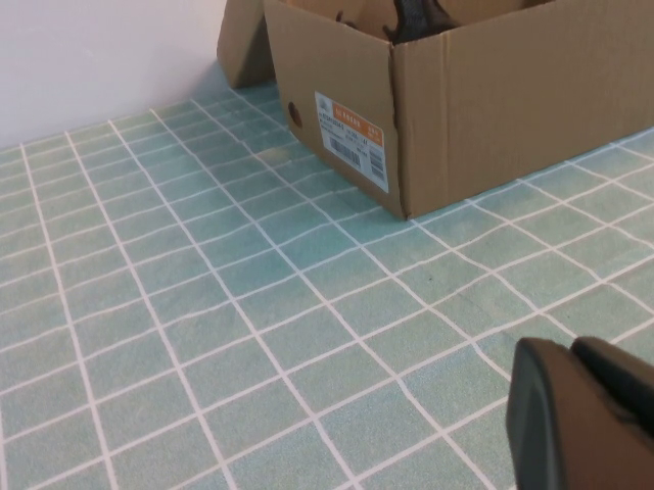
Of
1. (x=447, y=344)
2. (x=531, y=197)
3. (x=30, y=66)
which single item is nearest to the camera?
(x=447, y=344)

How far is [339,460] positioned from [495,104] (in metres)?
0.270

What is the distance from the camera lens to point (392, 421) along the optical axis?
296mm

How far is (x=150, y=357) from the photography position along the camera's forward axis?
359 millimetres

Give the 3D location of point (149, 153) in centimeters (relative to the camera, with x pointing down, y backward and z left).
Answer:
(-9.9, -61.3, 17.2)

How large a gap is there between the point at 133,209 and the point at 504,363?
1.105ft

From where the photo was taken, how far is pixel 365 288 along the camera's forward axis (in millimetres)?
383

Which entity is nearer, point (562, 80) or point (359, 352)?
point (359, 352)

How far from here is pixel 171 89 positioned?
0.710 meters

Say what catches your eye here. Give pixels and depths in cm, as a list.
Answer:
- shoe (414, 15): 53.0 cm
- box (491, 92): 42.1 cm

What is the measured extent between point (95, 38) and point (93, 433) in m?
0.477

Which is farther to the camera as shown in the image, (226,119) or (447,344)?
(226,119)

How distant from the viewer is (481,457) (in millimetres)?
272

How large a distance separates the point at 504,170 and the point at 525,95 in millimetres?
55

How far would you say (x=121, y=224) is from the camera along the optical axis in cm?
50.0

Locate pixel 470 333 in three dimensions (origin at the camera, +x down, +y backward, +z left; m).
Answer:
(0.044, -0.337, -0.080)

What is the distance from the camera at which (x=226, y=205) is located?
0.500 m

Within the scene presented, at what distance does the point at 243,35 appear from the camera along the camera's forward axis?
62.5cm
